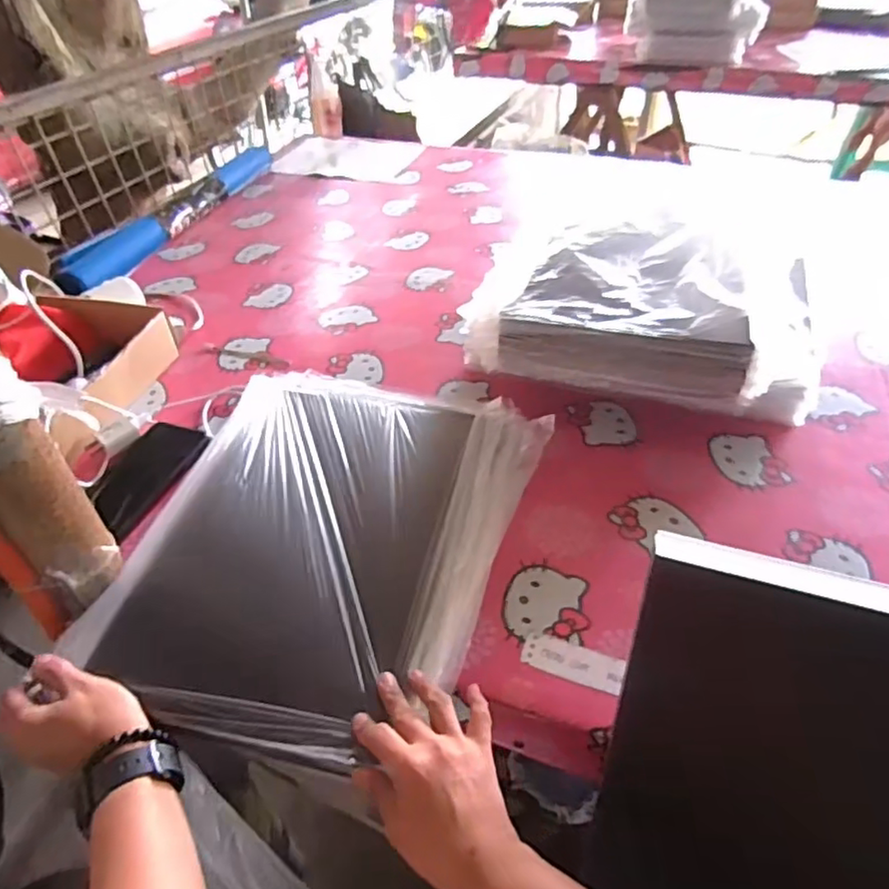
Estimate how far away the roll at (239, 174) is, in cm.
131.3
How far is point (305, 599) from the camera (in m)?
0.56
